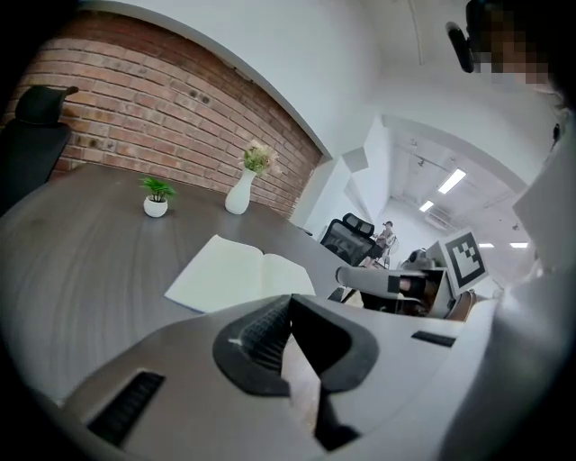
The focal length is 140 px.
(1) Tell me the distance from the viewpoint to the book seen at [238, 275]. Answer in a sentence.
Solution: The camera is separated from the book seen at [238, 275] by 0.8 ft.
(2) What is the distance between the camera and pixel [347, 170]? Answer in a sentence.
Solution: In camera coordinates, pixel [347, 170] has a depth of 4.6 ft.
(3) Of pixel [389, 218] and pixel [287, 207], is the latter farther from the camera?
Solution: No
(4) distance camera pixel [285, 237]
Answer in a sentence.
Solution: As far as I can tell, pixel [285, 237] is 2.1 ft from the camera.
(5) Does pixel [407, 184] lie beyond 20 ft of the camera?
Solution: No
